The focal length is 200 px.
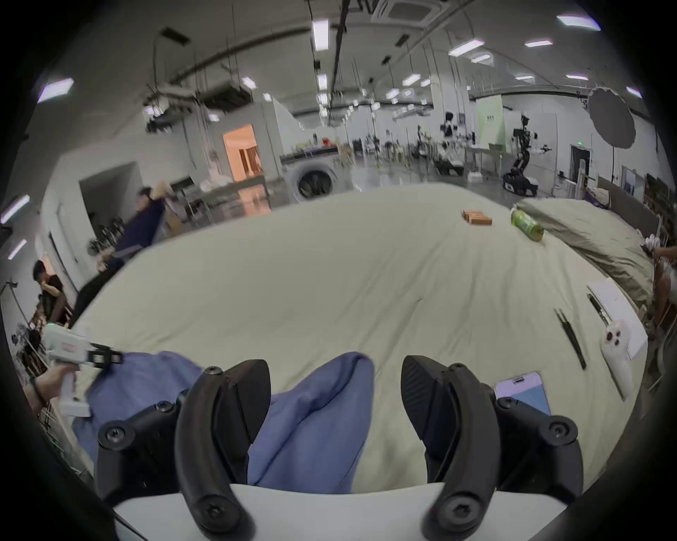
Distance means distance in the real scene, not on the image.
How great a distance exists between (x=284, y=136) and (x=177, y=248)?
22.084 ft

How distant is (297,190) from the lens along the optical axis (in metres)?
1.918

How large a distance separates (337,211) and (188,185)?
6.350 meters

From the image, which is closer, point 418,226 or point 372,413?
point 372,413

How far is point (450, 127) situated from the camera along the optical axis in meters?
3.241

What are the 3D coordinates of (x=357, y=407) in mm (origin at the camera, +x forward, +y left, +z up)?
(169, -18, -136)

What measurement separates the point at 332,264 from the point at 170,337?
0.382 m

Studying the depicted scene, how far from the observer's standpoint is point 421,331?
0.814 feet

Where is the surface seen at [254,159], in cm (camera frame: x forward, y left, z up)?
(574.5, 287.5, 381.0)

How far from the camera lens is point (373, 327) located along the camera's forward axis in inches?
10.67

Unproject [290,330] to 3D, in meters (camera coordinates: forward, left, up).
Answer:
(0.291, 0.073, -0.090)

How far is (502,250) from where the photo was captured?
1.186ft

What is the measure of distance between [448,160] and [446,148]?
0.286 meters

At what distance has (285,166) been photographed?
176.1 centimetres

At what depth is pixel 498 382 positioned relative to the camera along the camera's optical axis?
6.17 inches

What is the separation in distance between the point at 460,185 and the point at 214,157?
23.590ft

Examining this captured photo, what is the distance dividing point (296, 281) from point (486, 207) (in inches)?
27.81

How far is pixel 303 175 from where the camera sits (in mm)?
1849

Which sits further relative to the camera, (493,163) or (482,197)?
(493,163)

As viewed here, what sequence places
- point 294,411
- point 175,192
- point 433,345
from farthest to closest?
1. point 175,192
2. point 433,345
3. point 294,411

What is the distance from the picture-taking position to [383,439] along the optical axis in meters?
0.149

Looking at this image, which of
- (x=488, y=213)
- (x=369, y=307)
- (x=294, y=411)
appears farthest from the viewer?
(x=488, y=213)

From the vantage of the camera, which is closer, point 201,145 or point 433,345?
point 433,345
